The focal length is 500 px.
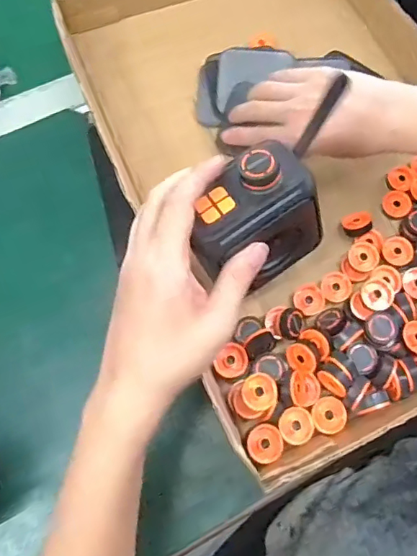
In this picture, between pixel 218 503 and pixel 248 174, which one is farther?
pixel 218 503

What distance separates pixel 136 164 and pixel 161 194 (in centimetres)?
17.7

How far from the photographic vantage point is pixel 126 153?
0.462 m

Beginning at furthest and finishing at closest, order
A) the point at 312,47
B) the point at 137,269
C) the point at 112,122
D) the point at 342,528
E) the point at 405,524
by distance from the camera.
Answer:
the point at 312,47 → the point at 112,122 → the point at 342,528 → the point at 405,524 → the point at 137,269

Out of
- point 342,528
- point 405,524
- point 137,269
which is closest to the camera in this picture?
point 137,269

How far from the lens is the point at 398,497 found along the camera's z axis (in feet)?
1.354

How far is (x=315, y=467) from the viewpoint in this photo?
350 millimetres

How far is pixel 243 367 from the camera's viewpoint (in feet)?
1.308

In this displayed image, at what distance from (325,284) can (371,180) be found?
11.6cm

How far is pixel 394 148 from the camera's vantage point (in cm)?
36.2

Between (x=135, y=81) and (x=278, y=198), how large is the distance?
25.8cm

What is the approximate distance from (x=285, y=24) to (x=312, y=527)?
0.506 m

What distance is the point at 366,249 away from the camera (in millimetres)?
415

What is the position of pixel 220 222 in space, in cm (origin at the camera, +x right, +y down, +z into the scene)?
(0.9, -3.6, 29.8)

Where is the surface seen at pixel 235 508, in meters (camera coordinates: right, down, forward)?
(0.024, 0.166, 0.395)

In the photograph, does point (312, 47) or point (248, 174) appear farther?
point (312, 47)

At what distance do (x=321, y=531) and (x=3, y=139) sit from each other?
454 millimetres

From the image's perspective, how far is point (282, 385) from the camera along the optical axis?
38.4cm

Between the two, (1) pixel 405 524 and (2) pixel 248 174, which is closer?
(2) pixel 248 174

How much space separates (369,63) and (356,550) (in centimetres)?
45.0

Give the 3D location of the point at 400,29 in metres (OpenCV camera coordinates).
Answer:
(0.191, -0.248, 0.444)

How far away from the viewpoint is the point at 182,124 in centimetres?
47.2

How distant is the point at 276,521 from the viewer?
518mm
